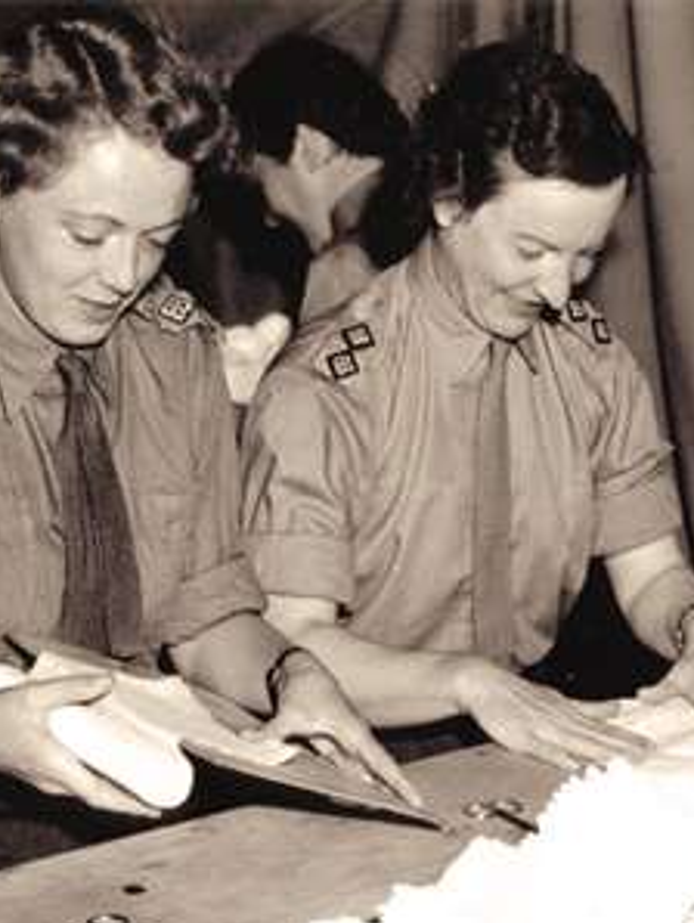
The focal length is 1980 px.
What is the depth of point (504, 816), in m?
2.69
